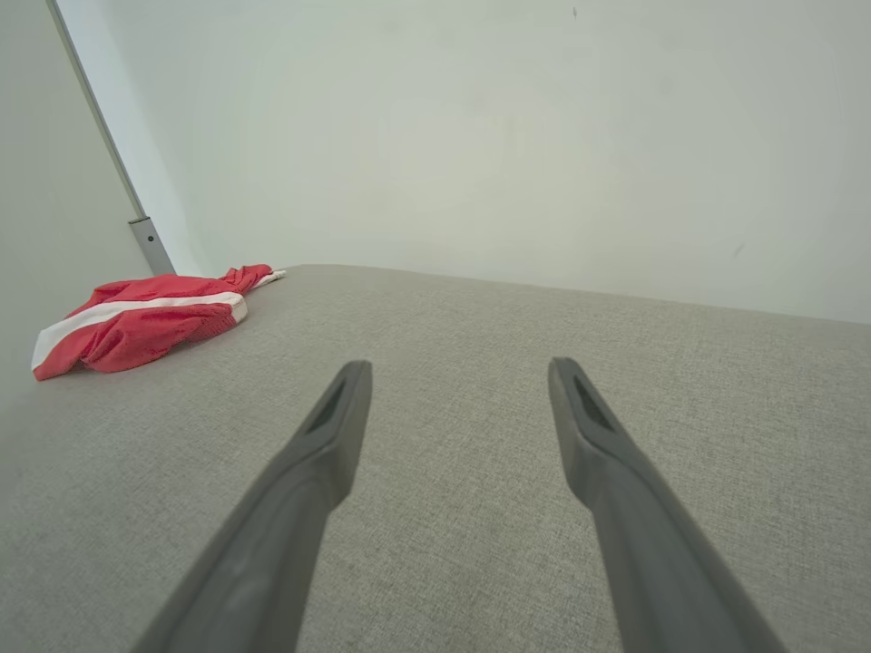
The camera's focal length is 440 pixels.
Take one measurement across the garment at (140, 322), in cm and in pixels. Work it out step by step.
True size ≈ 20.6 cm
Edges: (37, 339), (246, 306)
Apparent size = √((246 - 37)² + (339 - 306)²) = 212 px
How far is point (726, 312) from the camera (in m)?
0.352
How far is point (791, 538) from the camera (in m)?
0.174
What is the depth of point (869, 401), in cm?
23.7
